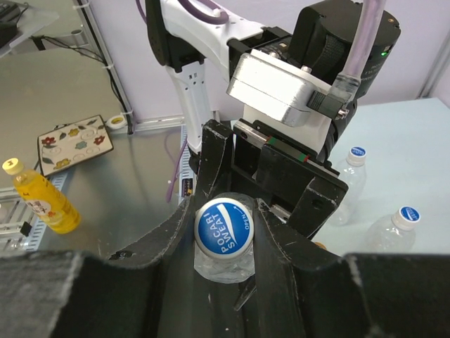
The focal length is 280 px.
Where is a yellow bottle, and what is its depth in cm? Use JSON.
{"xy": [43, 201], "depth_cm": 57.5}
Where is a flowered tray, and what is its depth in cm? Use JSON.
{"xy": [74, 141], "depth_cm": 87.6}
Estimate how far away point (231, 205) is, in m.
0.126
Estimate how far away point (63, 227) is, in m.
0.646
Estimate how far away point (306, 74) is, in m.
0.134
